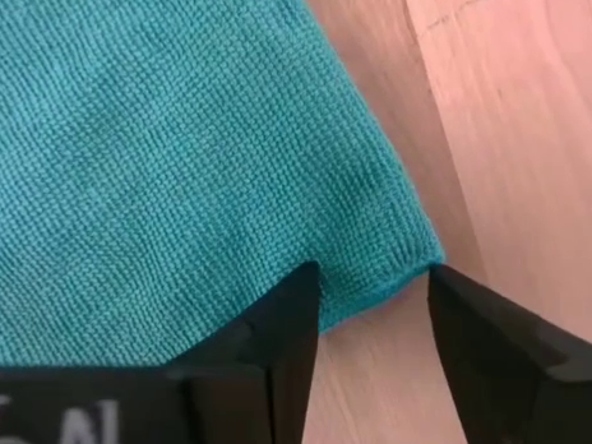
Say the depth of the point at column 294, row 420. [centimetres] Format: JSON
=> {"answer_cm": 8.3}
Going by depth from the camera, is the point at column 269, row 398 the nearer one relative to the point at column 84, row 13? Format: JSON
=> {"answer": true}
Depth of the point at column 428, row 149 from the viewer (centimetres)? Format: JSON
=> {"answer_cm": 11.0}
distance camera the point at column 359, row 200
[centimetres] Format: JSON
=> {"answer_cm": 10.4}
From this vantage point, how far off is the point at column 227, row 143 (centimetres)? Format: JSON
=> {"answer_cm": 10.8}
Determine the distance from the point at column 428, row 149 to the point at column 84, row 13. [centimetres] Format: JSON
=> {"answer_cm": 9.5}
